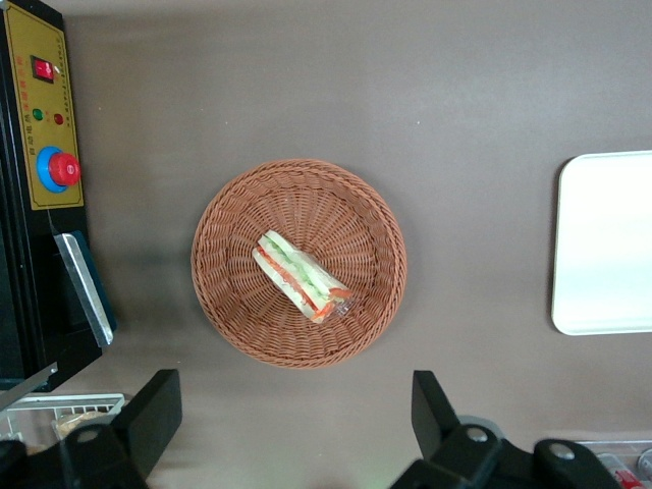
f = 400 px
Now find how far the red button at pixel (x=65, y=169) is from the sandwich at pixel (x=303, y=277). -> Roughly 34.1 centimetres.
At what distance from the camera does the sandwich appear? -> Roughly 49.1 centimetres.
Judging by the image, how wide do you think the round reddish-brown wicker basket is? -> Roughly 29.1 centimetres.
